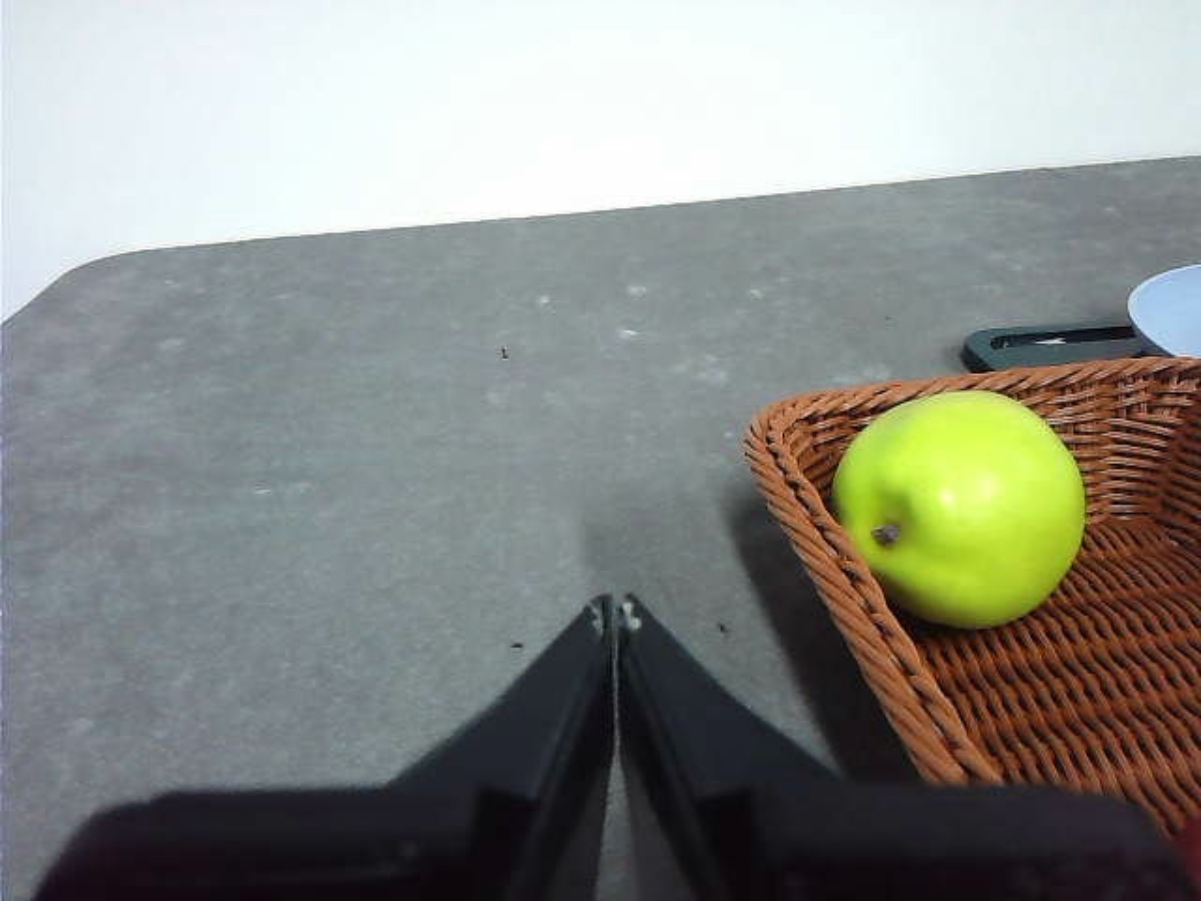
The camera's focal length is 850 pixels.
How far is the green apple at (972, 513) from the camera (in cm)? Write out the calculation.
Physical size: about 7.2 cm
Edge pixels: (889, 409), (1043, 601)
Size in the image = sqrt((1043 - 889)^2 + (601 - 409)^2) = 246 px
Distance = focal length * physical size / size in the image = 850 * 7.2 / 246 = 24.9 cm
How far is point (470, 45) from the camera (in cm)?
66.6
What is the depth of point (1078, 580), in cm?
29.8
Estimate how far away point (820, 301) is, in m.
0.56
